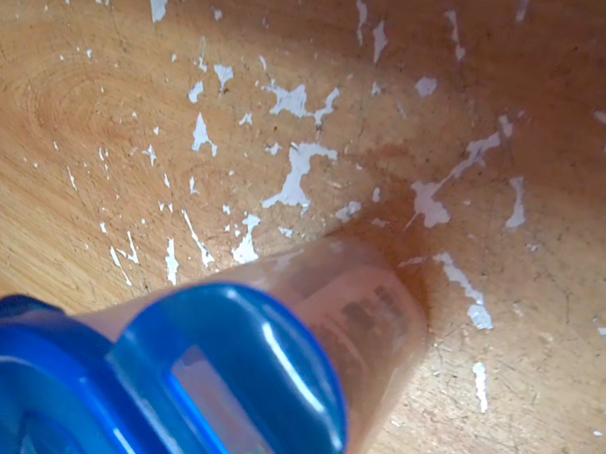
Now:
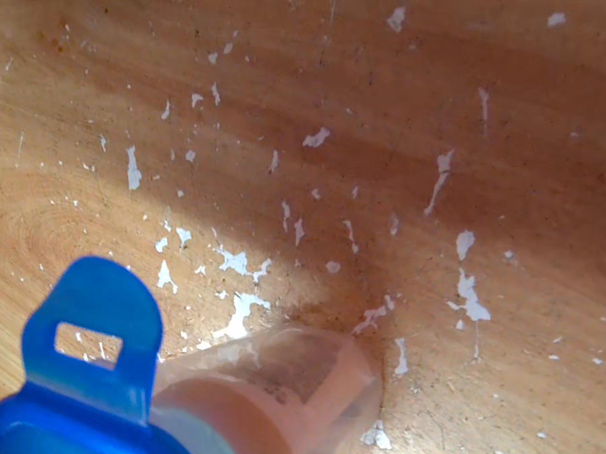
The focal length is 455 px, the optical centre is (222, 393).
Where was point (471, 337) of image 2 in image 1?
out of view
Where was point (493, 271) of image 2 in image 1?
out of view
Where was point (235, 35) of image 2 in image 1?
out of view
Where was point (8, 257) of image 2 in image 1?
[18, 139]
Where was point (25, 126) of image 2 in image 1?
out of view
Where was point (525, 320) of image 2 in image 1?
out of view
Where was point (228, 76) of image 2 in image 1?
out of view
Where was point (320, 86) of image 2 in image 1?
out of view
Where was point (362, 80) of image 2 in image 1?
out of view
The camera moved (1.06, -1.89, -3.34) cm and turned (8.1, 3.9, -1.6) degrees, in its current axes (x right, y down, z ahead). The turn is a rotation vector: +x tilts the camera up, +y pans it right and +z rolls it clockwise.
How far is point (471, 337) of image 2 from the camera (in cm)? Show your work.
Match in image 1: out of view, so can't triangulate
Depth by eye ≈ 17.9 cm
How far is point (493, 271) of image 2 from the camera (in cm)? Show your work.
Match in image 1: out of view, so can't triangulate
Depth by eye ≈ 17.0 cm
